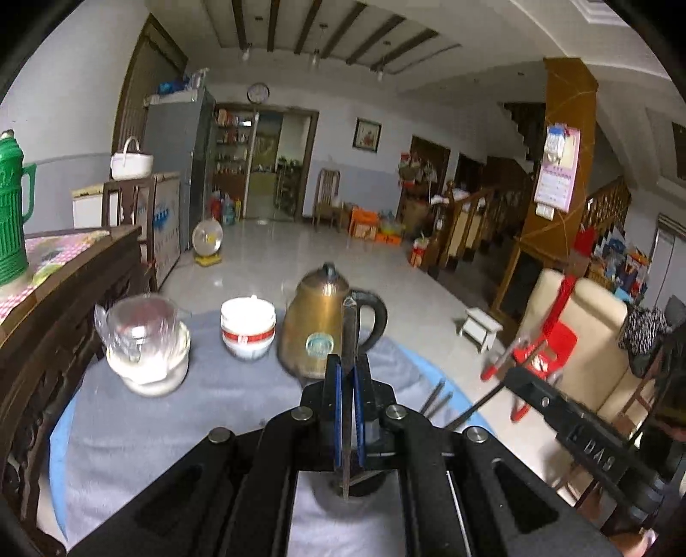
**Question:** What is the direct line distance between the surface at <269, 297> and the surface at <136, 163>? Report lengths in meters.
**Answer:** 1.41 metres.

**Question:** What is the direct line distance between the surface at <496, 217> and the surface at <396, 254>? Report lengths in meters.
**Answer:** 1.54 metres.

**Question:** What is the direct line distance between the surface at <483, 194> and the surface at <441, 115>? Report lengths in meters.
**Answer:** 2.54 metres.

